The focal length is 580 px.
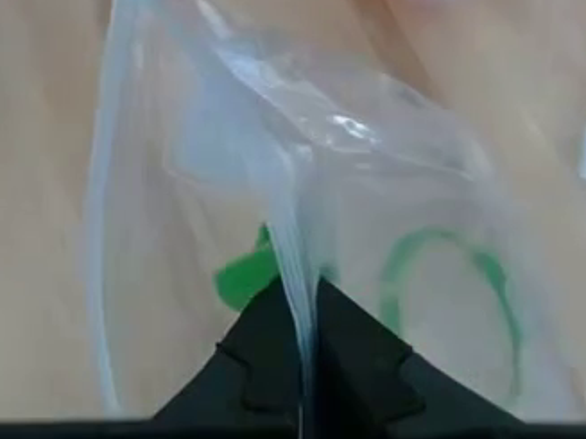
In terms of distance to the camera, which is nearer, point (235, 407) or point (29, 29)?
point (235, 407)

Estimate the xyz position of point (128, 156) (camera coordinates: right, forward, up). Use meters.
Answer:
(-0.060, 0.206, 0.023)

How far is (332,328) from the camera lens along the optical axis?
8.3 cm

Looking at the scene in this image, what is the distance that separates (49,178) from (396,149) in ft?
0.417

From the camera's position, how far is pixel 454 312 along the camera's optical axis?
0.209 metres

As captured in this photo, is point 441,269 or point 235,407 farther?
point 441,269

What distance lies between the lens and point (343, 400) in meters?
0.074

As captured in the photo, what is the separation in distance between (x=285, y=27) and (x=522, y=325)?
0.142 metres

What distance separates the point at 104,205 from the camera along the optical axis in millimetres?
200

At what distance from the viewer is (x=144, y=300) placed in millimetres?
194

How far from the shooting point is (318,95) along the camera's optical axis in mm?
224

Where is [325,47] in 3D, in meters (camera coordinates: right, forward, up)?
(0.013, 0.230, 0.068)

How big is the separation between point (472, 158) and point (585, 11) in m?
0.090

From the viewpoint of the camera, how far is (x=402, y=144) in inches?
8.74

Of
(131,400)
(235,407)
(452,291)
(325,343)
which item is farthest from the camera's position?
(452,291)

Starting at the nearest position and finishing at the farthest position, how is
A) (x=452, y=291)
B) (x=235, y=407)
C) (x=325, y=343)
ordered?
1. (x=235, y=407)
2. (x=325, y=343)
3. (x=452, y=291)

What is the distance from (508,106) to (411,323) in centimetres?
9.6

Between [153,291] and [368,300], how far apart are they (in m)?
0.074

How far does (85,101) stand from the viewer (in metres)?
0.209

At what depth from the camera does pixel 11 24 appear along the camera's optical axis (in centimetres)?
21.3

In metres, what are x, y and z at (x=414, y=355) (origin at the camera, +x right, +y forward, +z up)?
(0.015, 0.075, -0.017)

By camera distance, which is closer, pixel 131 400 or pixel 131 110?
pixel 131 400

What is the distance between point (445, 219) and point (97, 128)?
13.1 cm
